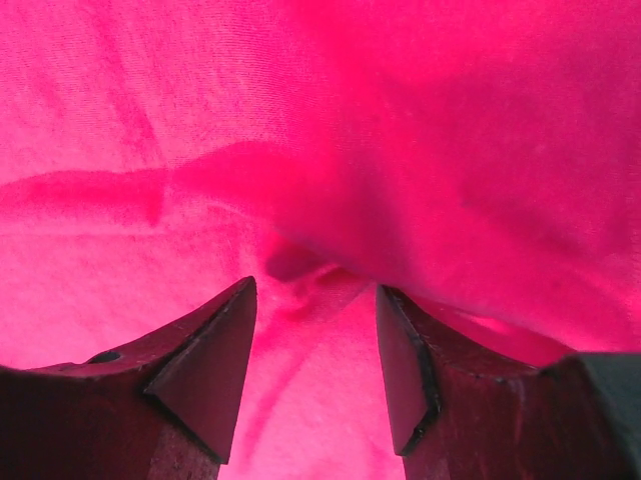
What is the depth value of the spot at (111, 50)? [inches] A rough figure will do. Number only. -> 5
What is the depth value of the spot at (81, 296)? [inches] A rough figure will do. Number only. -> 7
What is the depth value of the spot at (341, 435)? [inches] A rough figure will do. Number only. -> 8
What is the depth value of the spot at (255, 73)? [inches] A rough figure will do. Number only. -> 5
What is the depth value of the spot at (381, 184)? [inches] A rough figure will do. Number only. -> 5
What is the depth value of the spot at (429, 214)? [inches] A rough figure will do. Number only. -> 5
